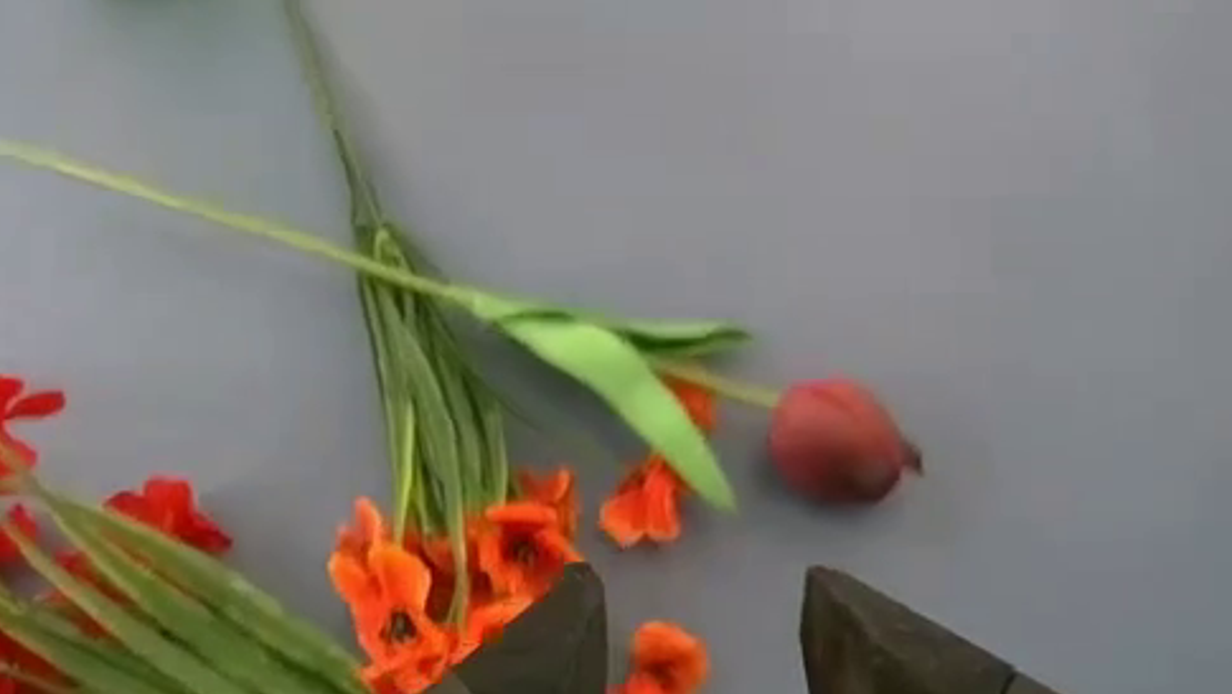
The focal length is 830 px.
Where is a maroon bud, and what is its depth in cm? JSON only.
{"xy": [842, 451], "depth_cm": 24.5}
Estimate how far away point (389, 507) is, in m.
0.27
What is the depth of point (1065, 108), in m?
0.32
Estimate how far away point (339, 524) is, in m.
0.26
